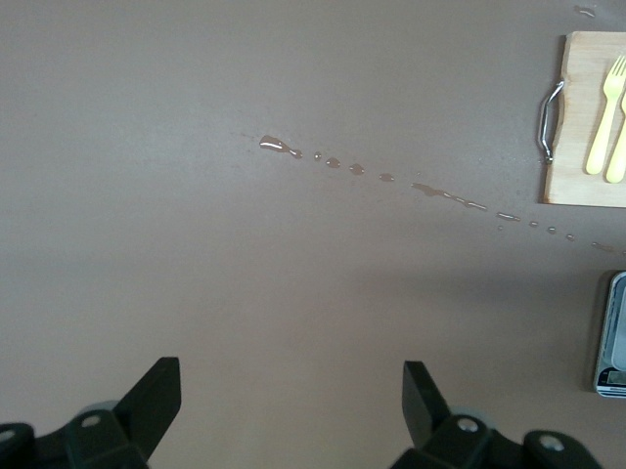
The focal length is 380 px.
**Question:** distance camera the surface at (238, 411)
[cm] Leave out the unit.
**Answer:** 64.2

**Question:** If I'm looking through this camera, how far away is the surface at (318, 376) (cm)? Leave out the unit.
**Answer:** 62.7

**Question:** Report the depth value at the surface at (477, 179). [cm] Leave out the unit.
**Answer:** 57.0

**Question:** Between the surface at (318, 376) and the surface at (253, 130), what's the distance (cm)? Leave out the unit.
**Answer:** 40.8

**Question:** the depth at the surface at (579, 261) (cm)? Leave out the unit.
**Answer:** 58.3

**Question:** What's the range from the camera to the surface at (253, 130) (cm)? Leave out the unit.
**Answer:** 57.0

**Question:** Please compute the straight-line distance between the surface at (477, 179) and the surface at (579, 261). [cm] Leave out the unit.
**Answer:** 20.7

